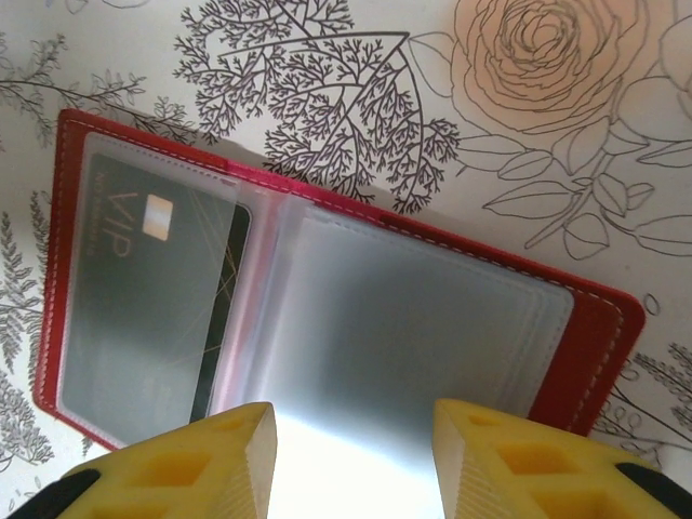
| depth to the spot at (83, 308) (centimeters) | 14.0 |
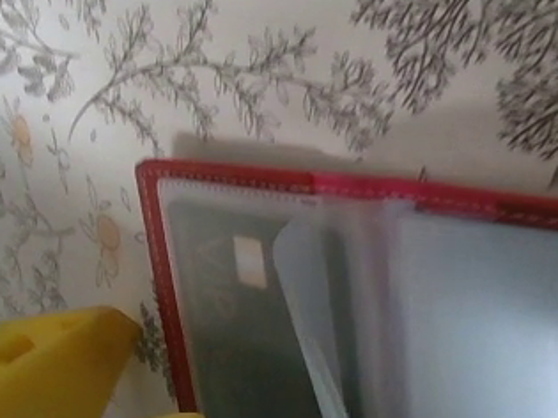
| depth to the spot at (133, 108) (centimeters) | 19.2 |
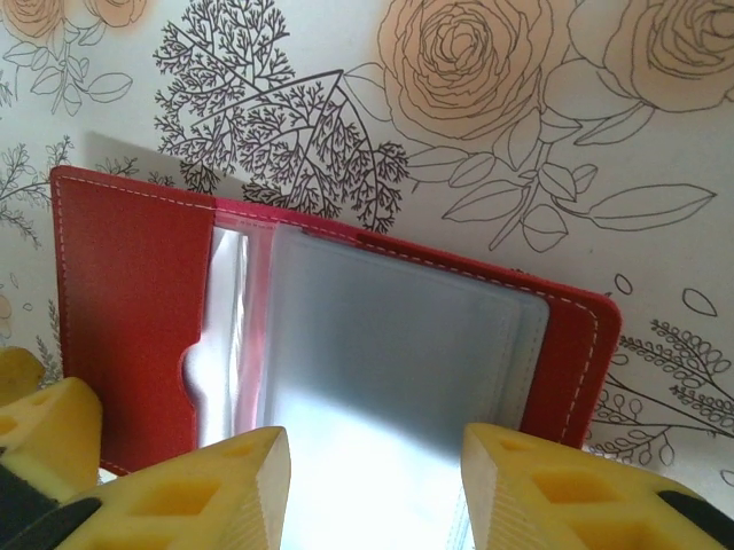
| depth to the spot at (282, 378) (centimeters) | 11.9 |
